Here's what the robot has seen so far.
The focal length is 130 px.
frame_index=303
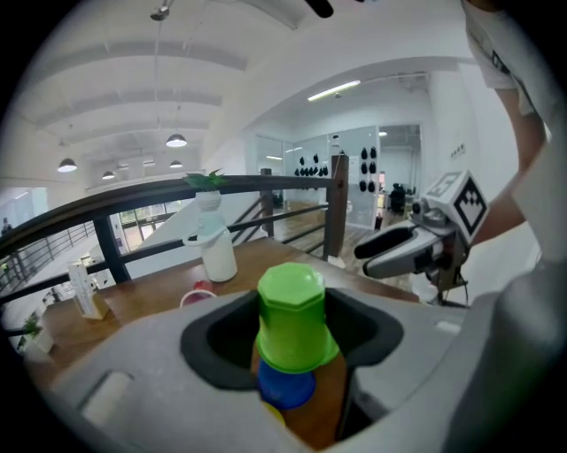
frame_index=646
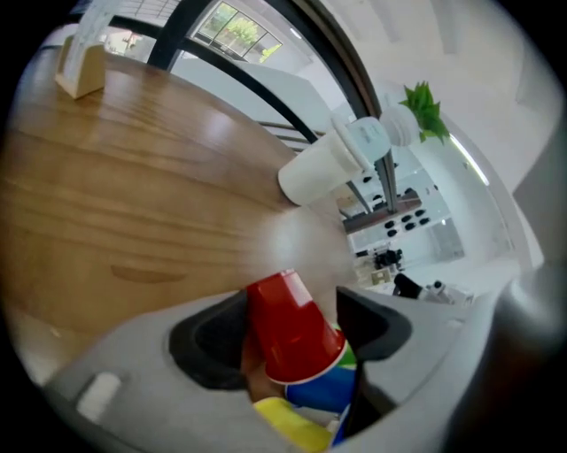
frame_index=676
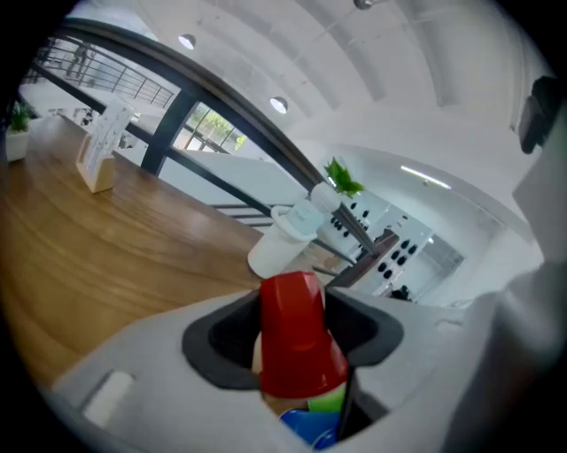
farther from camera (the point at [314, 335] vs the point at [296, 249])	The point at [296, 249]
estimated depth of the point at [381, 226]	3.04 m
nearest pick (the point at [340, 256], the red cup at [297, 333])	The red cup at [297, 333]
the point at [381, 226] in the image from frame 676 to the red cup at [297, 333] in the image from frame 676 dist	3.76 m
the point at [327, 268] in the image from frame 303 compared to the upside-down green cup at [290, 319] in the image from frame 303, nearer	The upside-down green cup at [290, 319] in the image from frame 303
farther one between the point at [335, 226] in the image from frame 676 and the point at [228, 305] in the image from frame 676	The point at [335, 226] in the image from frame 676
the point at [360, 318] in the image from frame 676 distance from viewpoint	0.07 m
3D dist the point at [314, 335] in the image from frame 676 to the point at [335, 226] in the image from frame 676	4.00 m
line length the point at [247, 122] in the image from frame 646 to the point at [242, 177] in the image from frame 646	0.16 m
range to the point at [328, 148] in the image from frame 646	0.17 m
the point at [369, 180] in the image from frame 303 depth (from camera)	2.72 m
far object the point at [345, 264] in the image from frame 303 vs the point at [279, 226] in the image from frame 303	The point at [279, 226] in the image from frame 303
